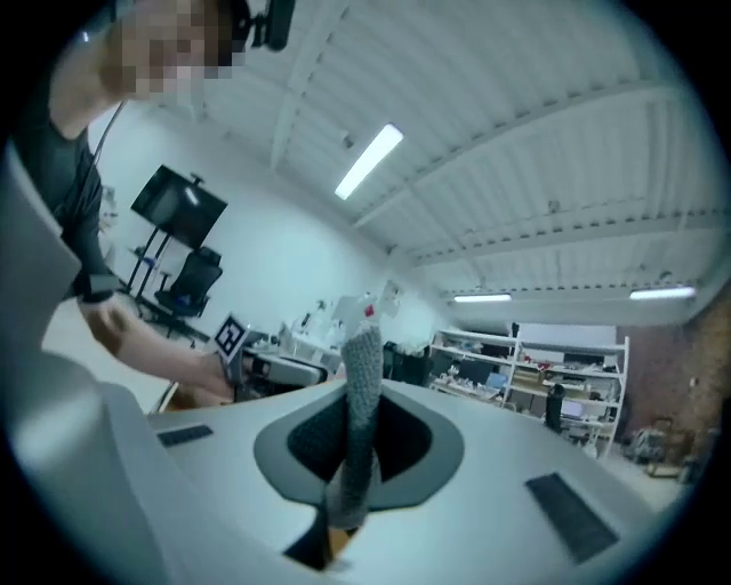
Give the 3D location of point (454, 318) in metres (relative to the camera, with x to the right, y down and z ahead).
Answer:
(2.452, 0.737, 4.381)

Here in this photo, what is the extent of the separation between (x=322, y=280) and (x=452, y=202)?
228.1 cm

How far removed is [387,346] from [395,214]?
86.38 inches

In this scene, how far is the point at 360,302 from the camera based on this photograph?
2.581 m

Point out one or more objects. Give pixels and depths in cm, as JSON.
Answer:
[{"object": "cloth", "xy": [361, 399], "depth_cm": 8.0}]

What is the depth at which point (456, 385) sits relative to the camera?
7.816 ft

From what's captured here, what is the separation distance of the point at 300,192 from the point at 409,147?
1907mm

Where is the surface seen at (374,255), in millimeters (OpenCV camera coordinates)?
(192, -709, 3353)

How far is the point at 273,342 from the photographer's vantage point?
0.921ft

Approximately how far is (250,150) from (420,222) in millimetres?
3120

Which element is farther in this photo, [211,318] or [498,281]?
[498,281]

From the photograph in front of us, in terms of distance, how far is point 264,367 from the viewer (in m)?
0.220

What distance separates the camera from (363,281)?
10.498 ft

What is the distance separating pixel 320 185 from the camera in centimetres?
265.0

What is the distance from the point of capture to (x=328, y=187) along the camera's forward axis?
8.699 feet

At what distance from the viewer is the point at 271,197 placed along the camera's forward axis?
7.827ft

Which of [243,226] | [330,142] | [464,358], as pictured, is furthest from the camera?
[464,358]

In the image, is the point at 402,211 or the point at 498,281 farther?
the point at 498,281
